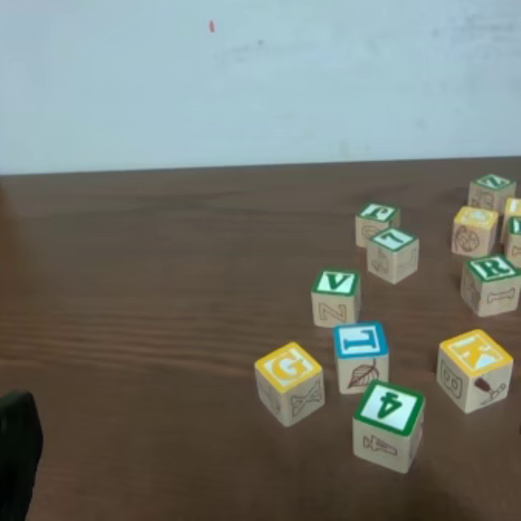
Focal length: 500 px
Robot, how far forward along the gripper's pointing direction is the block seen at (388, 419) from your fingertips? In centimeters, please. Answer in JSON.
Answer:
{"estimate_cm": 11.7}
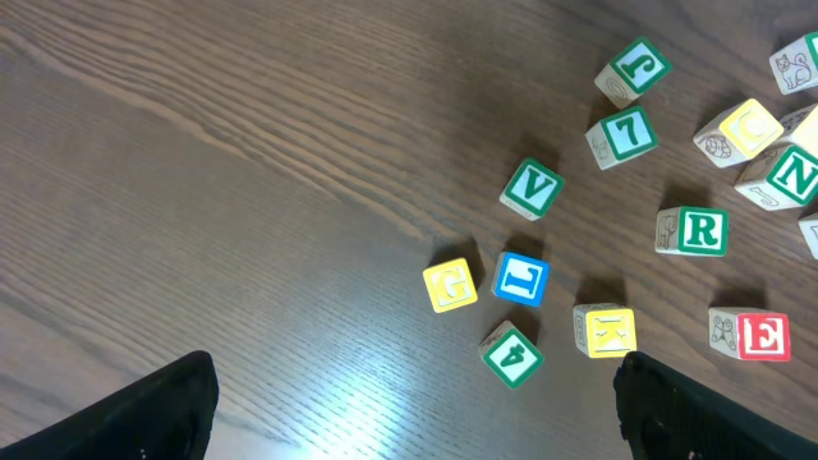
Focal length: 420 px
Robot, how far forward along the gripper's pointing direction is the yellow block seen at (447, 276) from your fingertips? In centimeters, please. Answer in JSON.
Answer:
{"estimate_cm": 16.4}
